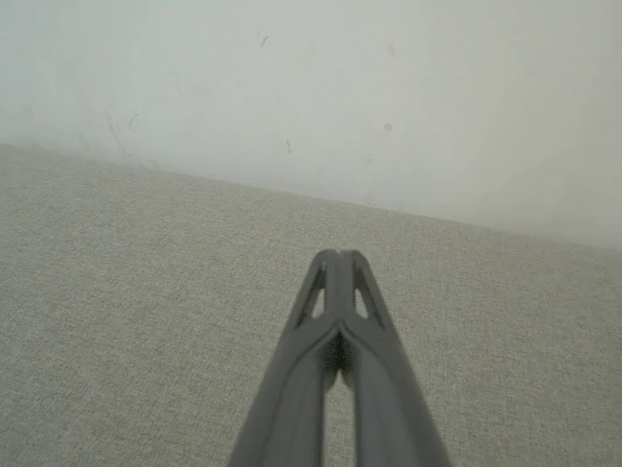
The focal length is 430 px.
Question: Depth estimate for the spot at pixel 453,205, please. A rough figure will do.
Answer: 0.54 meters

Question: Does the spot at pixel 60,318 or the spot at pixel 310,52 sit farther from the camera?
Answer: the spot at pixel 310,52

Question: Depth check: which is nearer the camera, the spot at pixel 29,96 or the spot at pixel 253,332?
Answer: the spot at pixel 253,332

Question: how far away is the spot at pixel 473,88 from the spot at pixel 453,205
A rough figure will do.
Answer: 0.15 meters

